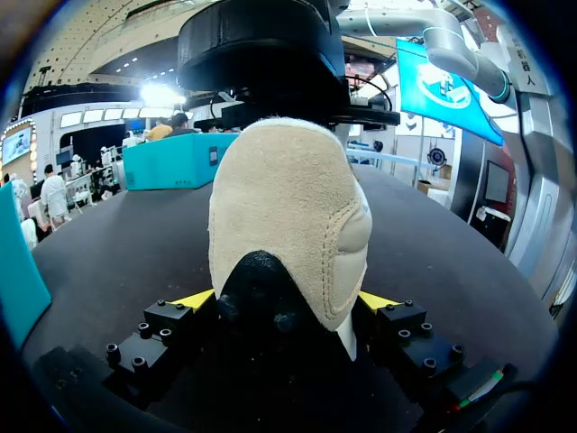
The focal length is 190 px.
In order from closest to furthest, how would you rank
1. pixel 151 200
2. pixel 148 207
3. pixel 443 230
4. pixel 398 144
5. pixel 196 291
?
pixel 196 291 → pixel 443 230 → pixel 148 207 → pixel 151 200 → pixel 398 144

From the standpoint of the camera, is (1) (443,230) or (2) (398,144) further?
(2) (398,144)

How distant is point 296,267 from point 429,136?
13.528ft

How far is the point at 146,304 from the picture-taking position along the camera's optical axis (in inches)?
4.59

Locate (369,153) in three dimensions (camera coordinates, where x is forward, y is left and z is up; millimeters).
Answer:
(2033, -990, 806)

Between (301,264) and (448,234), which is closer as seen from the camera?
(301,264)

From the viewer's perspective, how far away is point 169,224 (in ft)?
0.835

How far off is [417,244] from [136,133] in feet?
23.340

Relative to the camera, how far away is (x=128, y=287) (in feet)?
0.421

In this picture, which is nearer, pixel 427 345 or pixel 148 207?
pixel 427 345

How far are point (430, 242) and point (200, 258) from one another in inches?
11.94

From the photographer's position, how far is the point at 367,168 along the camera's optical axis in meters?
0.841

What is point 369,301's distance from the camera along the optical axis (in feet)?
0.283

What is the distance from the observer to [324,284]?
0.209ft

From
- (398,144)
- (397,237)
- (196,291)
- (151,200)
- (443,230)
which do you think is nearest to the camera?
(196,291)

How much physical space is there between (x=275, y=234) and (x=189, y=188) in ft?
1.500

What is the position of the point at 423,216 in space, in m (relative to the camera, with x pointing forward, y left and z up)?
(0.310, -0.273, 0.010)

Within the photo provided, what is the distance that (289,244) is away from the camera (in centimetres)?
6.2

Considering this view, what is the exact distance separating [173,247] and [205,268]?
0.064m

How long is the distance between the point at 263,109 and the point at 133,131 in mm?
6896

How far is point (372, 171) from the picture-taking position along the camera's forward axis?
0.761 m

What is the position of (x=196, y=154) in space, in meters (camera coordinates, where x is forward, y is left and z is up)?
(0.411, 0.222, 0.163)

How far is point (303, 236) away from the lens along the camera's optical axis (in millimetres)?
61
